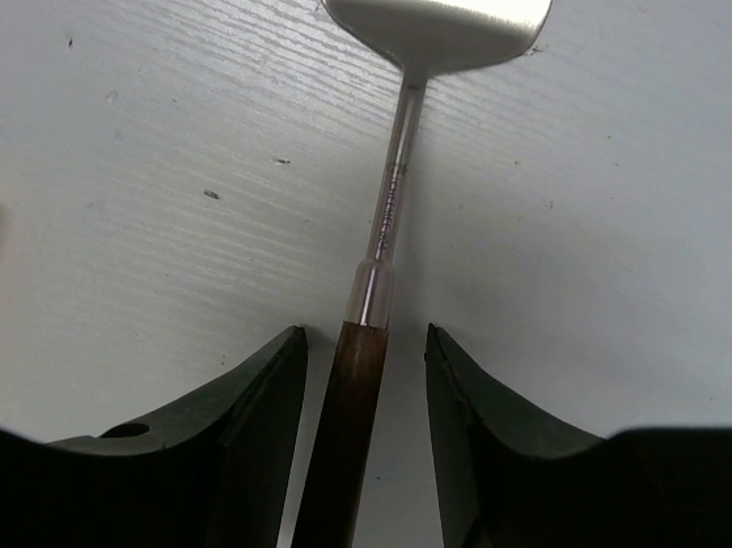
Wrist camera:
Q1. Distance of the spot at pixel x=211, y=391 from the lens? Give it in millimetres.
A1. 96 mm.

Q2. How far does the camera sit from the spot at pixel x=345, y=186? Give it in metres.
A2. 0.141 m.

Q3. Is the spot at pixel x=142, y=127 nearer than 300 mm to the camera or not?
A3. Yep.

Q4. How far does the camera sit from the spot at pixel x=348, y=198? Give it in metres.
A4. 0.142 m.

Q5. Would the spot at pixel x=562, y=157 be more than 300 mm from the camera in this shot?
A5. Nope.

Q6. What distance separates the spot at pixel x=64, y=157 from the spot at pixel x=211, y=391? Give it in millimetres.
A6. 89 mm.

